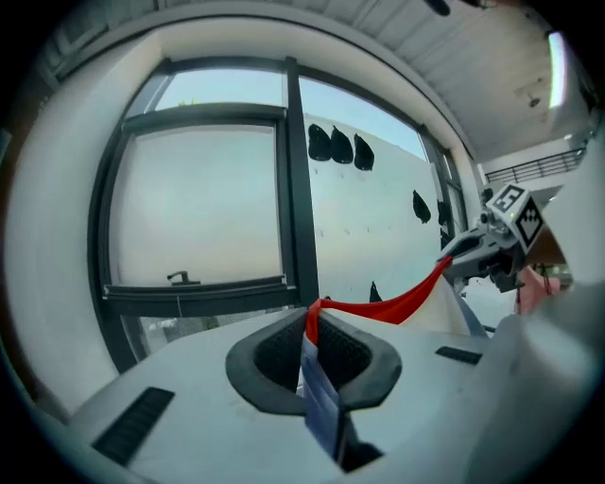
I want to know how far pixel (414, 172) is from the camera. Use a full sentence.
Looking through the camera, pixel (414, 172) is about 40.4 inches away.
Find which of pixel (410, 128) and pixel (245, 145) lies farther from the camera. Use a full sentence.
Out of pixel (410, 128) and pixel (245, 145), the one further from the camera is pixel (410, 128).
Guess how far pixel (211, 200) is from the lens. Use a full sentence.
From the look of it, pixel (211, 200) is 18.6 inches from the camera.
